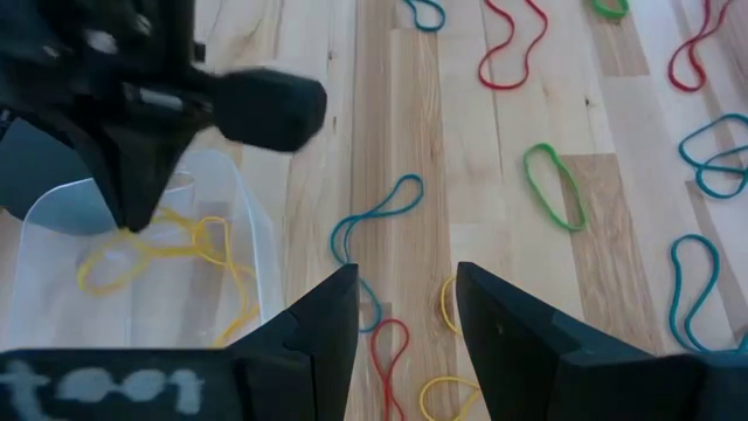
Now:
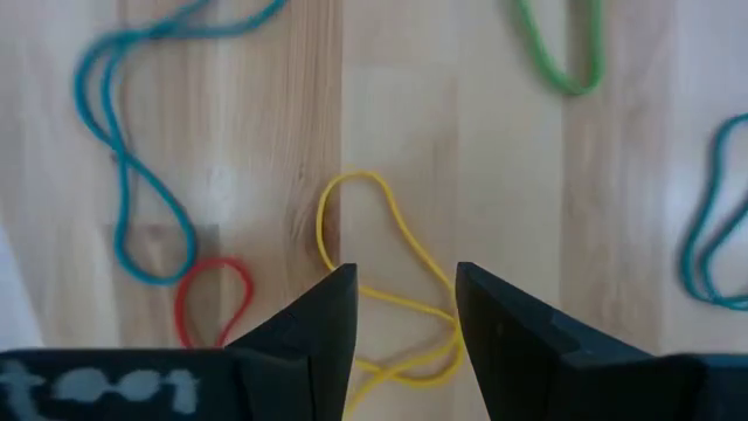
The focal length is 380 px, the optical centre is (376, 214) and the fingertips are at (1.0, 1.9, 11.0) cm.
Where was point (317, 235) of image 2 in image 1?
[442, 308]
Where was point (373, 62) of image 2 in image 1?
[465, 221]
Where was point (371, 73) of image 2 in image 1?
[464, 226]
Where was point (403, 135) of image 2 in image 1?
[483, 257]
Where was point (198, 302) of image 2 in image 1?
[381, 342]
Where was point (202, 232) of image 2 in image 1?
[383, 306]
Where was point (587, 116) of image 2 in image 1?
[585, 241]
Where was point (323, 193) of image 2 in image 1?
[443, 286]
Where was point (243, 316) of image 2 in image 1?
[404, 352]
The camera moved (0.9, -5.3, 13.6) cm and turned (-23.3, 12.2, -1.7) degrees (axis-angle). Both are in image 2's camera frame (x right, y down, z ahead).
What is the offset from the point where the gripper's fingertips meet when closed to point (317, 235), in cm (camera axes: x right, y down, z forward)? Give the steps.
Match in image 1: (442, 308)
Lens distortion: small
With the camera's turn undone = (442, 308) rotated by (23.3, -12.2, 1.7) degrees = (358, 151)
Shift in y = 151 - 235 = -84 px
Pixels from centre = 151 - 214 = -63 px
Depth = (focal length × move down - pixels from centre × move ahead) / shift = (380 × (-5.3) - (-63) × 13.6) / (-84) = (-2014 - (-856.8)) / (-84) = -1157.2 / (-84) = 13.8 cm
Right of the camera = (x - centre x) × depth / focal length = (317 - 376) × 13.8 / 380 = -2.1 cm
Down from the camera = (y - centre y) × depth / focal length = (235 - 214) × 13.8 / 380 = 0.8 cm
Offset = (right, down, depth) - fingertips = (-2.1, 0.8, 13.8) - (1.0, 1.9, 11.0) = (-3.1, -1.1, 2.8) cm
Would the fingertips close on that exact spot? no
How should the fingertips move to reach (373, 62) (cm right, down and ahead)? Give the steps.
Match in image 1: (465, 221)
Lens distortion: small, but the parallax is too slight for a reliable depth
Depth by eye ≈ 13.9 cm
Right of the camera = (x - centre x) × depth / focal length = (373 - 376) × 13.9 / 380 = -0.1 cm
Down from the camera = (y - centre y) × depth / focal length = (62 - 214) × 13.9 / 380 = -5.6 cm
Offset = (right, down, depth) - fingertips = (-0.1, -5.6, 13.9) - (1.0, 1.9, 11.0) = (-1.1, -7.5, 2.9) cm
Would the fingertips close on that exact spot? no
